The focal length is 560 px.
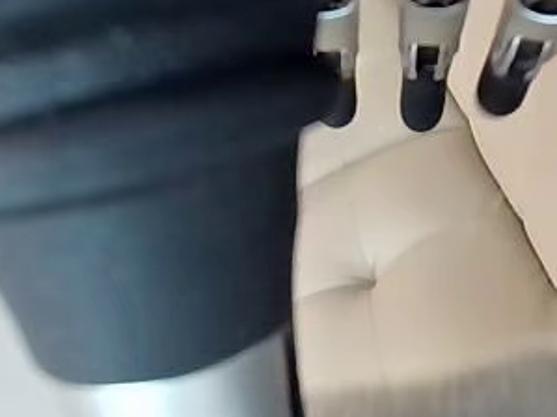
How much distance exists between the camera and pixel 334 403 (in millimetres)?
94

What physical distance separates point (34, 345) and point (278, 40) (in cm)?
4.2

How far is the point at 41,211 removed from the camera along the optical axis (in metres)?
0.05

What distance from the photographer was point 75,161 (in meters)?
0.05

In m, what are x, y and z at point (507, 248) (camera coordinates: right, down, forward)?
(0.223, 0.039, 0.526)

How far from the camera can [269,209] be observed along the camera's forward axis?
0.192 ft

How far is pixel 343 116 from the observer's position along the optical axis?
0.465 ft

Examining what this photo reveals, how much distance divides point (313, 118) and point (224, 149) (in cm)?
1.1

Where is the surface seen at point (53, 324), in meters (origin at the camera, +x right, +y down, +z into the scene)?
(-0.023, 0.012, 0.059)

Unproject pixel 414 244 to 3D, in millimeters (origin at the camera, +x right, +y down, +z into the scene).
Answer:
(148, 39, 597)

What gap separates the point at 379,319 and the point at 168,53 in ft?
1.77

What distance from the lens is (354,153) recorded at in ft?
2.47

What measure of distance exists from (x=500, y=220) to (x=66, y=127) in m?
0.56

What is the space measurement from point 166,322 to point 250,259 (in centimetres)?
1.0

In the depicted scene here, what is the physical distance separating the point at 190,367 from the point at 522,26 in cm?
10.3

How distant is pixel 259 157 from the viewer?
0.182 feet

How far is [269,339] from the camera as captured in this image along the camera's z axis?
0.06 meters

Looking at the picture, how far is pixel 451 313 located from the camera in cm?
51.1
